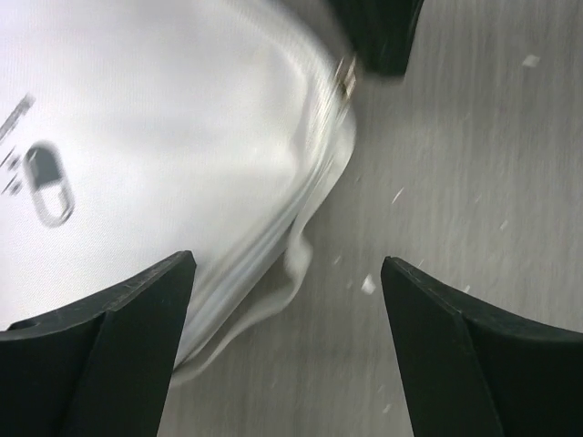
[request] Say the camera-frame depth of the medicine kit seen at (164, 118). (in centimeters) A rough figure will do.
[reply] approx. 17 centimetres
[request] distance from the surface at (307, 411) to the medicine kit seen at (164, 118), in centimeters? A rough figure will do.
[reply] approx. 21 centimetres
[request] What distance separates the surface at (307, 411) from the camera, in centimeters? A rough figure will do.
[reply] approx. 25 centimetres
